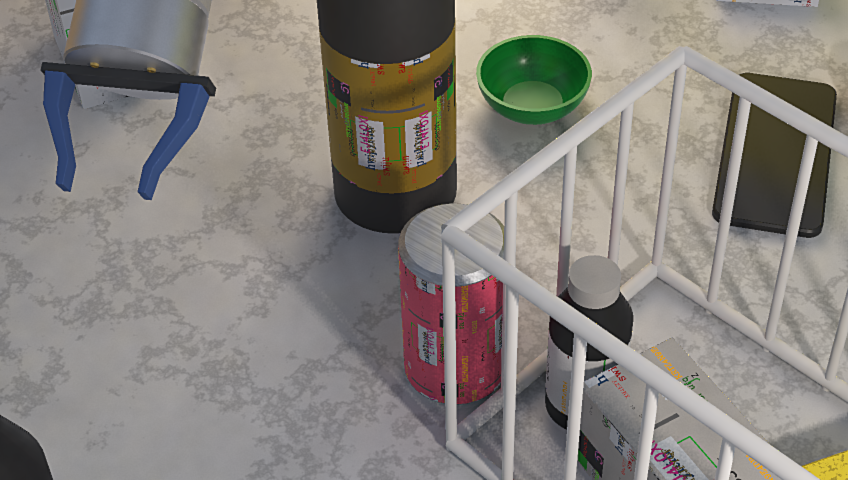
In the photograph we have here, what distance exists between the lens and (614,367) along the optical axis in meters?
0.930

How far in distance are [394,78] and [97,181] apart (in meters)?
0.269

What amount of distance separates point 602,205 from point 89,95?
393 millimetres

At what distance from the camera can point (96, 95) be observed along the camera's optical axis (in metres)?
1.196

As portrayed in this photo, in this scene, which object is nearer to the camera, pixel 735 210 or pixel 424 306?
pixel 424 306

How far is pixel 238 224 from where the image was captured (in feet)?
3.660

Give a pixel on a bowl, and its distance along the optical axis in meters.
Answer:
[533, 78], 1.206 meters

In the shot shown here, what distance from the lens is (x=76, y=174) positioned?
115.3 cm

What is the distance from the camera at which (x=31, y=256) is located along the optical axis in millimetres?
1099

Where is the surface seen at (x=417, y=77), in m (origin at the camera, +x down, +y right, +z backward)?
(-0.103, -0.004, -1.007)

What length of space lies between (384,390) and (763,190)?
31.1 centimetres

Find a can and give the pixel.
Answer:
(470, 308)

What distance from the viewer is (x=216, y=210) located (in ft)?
3.692

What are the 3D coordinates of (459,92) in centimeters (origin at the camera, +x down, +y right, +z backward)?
(-11.2, 2.7, -120.4)

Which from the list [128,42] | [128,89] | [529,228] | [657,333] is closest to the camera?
[128,42]

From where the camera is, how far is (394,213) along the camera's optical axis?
1.091 metres

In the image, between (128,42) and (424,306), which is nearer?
(128,42)

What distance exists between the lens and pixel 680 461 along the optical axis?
2.899 feet

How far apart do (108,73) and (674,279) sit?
39.8 cm
